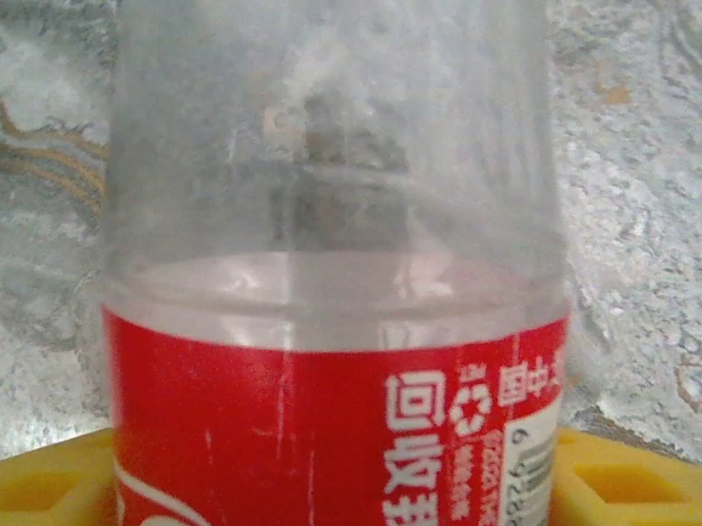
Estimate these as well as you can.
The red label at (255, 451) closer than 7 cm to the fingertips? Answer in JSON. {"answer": true}
